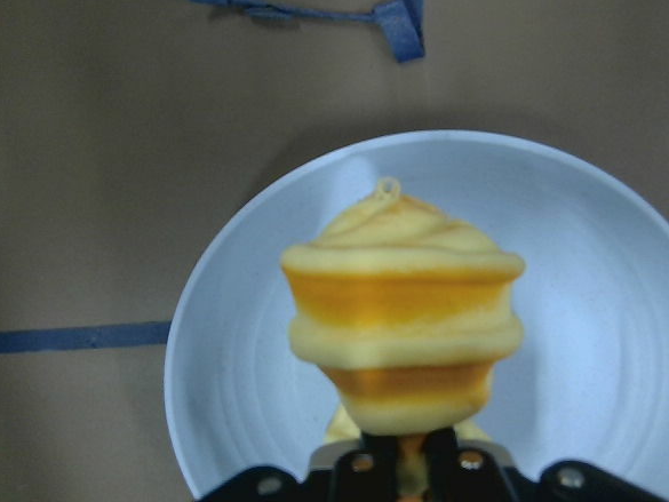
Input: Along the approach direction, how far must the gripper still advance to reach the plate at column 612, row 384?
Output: 40 mm
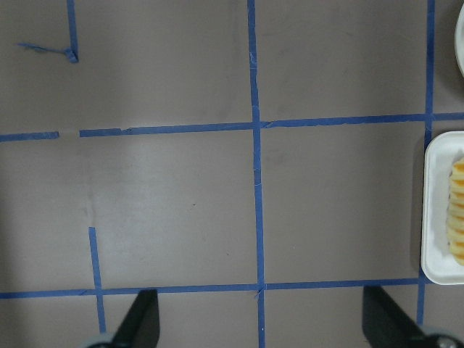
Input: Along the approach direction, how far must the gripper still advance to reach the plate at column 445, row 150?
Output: 316 mm
